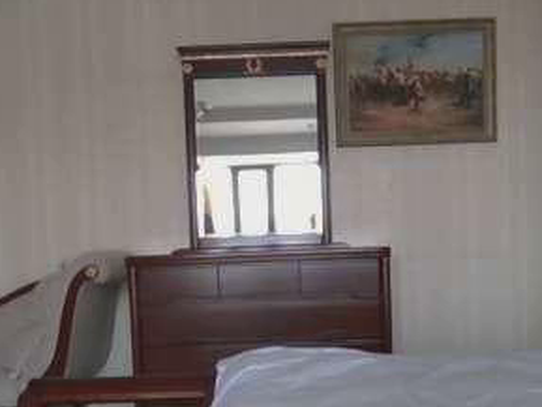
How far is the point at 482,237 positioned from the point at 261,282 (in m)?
1.214

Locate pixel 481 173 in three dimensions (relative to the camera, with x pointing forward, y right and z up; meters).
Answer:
(3.732, 1.055, 0.144)

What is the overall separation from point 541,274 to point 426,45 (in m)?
1.280

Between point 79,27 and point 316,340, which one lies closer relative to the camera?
point 316,340

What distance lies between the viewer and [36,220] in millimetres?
3757

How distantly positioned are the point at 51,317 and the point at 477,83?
2.317m

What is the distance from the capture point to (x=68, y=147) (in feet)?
12.392

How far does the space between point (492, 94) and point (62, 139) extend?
2150mm

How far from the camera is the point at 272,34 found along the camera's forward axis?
379.5 centimetres

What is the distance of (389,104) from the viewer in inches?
147.70

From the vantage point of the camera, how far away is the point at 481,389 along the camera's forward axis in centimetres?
123.7

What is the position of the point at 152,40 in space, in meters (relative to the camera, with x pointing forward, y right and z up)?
(3.803, -0.580, 0.794)

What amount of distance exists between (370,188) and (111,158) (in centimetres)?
130.0

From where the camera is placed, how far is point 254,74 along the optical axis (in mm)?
3733

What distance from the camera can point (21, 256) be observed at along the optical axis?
3746 mm

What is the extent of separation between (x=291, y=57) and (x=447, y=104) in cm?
80.5

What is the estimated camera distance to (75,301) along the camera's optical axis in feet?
9.848

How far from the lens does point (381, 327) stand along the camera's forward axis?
10.582 ft

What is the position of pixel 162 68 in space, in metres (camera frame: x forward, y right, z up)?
(3.794, -0.535, 0.656)

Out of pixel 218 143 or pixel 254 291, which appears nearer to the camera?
pixel 254 291

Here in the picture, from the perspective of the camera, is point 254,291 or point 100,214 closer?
point 254,291
